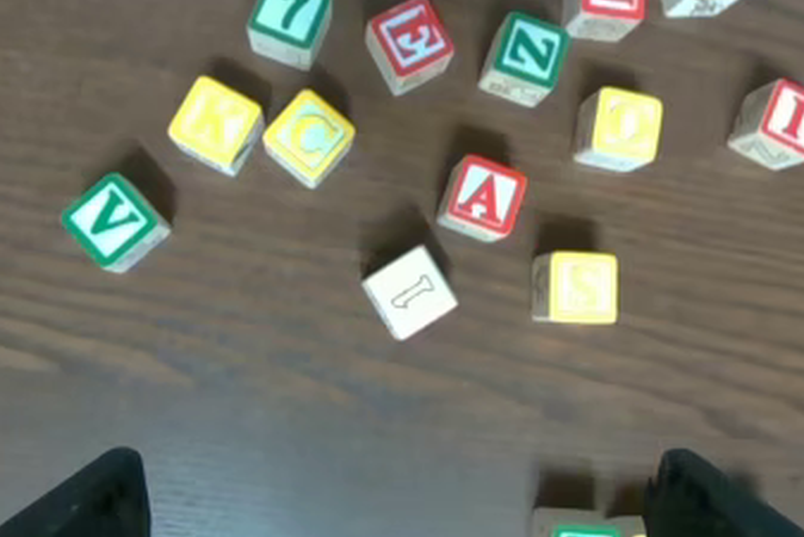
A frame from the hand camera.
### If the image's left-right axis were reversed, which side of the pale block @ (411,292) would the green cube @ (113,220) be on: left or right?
Right

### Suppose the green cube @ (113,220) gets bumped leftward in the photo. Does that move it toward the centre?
No

